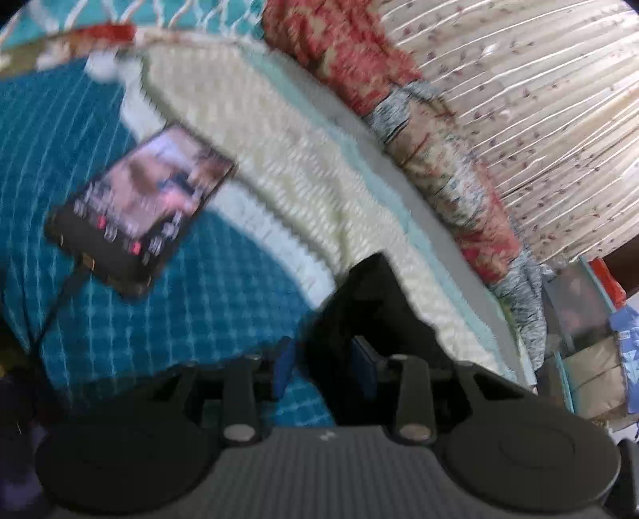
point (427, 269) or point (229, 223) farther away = point (427, 269)
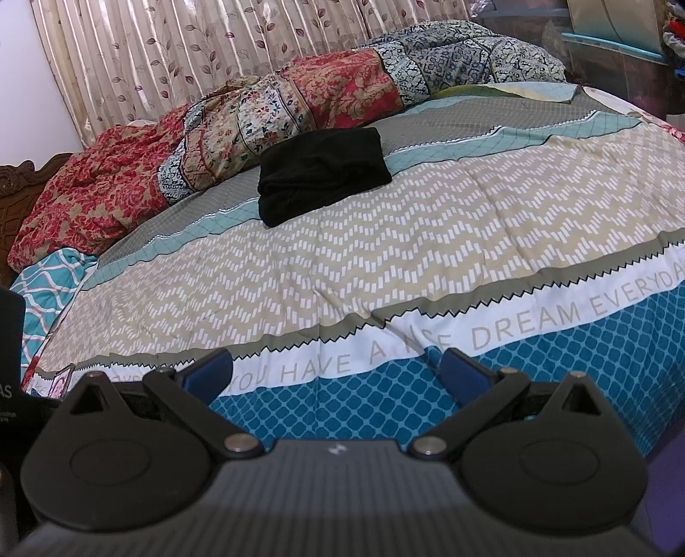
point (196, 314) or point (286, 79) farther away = point (286, 79)
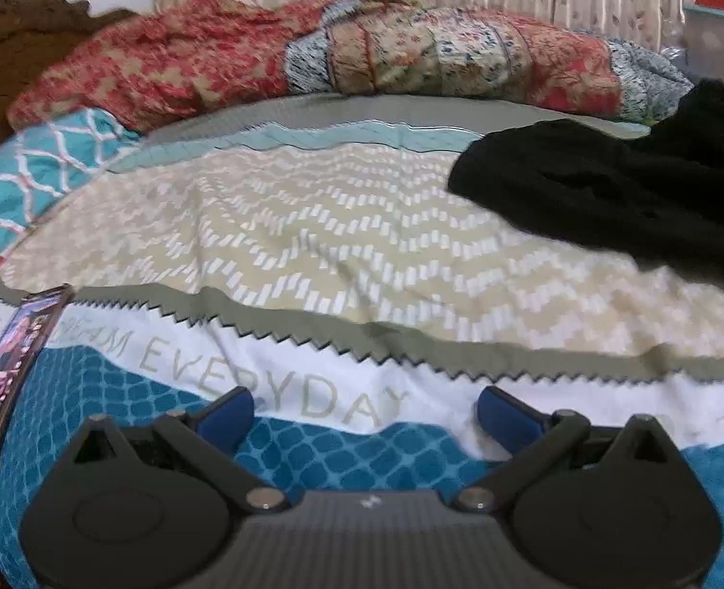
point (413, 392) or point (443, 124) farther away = point (443, 124)
